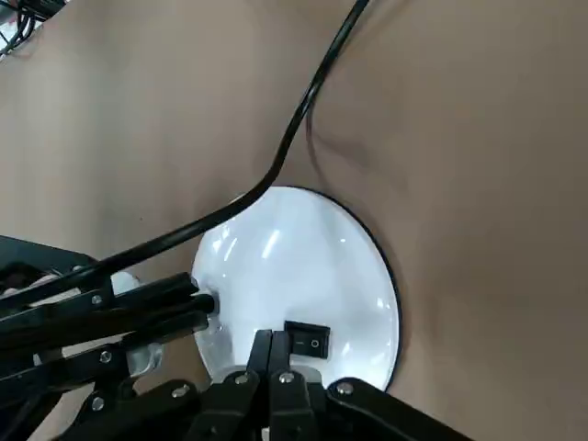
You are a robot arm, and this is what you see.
range offset the point at (29,190) behind the small black switch seen at (307,339) (centimeters):
24.3
d(the point at (366,202), the small black switch seen at (307,339)) (centimeters):
7.5
the point at (471,338) distance to camera (centimeters):
14.8
range the point at (471,338) to the point at (383,119) (centimeters):
10.6
depth to the point at (383,119) (centimeters):
17.1
